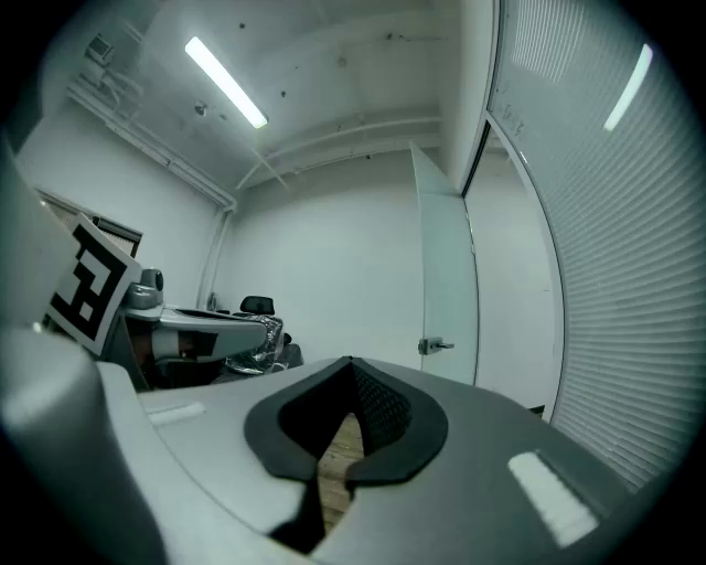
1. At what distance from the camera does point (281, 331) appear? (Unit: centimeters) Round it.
133 centimeters
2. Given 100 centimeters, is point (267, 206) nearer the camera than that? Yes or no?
No
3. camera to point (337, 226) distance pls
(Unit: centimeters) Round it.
197 centimeters
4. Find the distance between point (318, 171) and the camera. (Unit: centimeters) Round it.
231 centimeters
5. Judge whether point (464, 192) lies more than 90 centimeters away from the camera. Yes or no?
Yes
